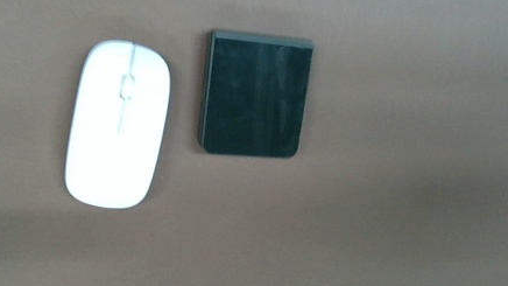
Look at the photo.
Does the width of the white mouse near x=124, y=84 exceed 13 cm? no
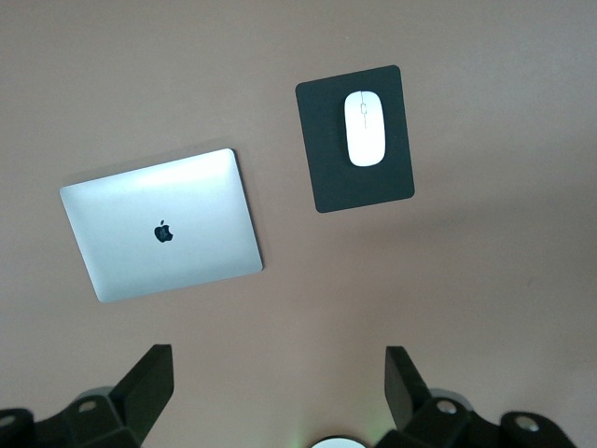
Does the width of the mouse near x=364, y=112 exceed 4 cm? yes
